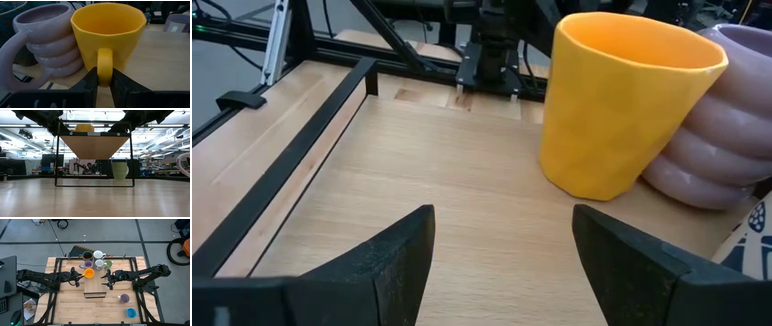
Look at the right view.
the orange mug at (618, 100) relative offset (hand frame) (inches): right: 2.4, up: 1.3, forward: 2.2
